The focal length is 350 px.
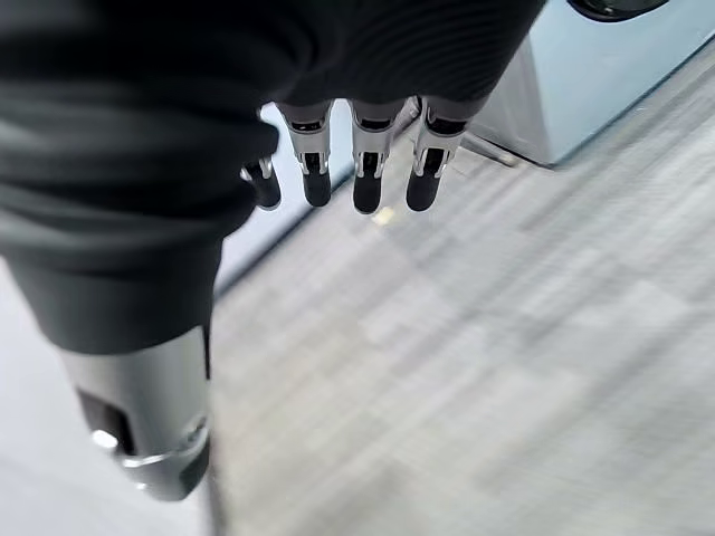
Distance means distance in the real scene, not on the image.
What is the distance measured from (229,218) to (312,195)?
12.6cm

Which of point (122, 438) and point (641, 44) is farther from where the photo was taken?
point (641, 44)

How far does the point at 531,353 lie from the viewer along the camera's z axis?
24.35 inches

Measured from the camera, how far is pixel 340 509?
2.284 ft

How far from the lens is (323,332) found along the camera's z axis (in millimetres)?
941

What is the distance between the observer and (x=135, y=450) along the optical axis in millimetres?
75

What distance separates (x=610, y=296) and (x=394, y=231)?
0.499 m

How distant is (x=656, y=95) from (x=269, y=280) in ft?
3.437

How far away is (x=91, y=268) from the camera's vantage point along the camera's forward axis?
0.052m

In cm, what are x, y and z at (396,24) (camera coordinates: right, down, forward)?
(1.0, -4.7, 6.4)

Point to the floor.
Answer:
(503, 357)

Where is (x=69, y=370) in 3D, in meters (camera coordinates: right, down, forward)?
(-0.049, 0.015, 0.065)

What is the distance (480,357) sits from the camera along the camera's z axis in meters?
0.665

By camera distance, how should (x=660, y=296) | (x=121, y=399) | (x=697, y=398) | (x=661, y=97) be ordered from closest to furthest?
1. (x=121, y=399)
2. (x=697, y=398)
3. (x=660, y=296)
4. (x=661, y=97)

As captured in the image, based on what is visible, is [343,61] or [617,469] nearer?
[343,61]

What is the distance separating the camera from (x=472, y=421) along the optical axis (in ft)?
2.045

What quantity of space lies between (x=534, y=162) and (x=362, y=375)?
613 mm

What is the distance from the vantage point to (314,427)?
824 mm
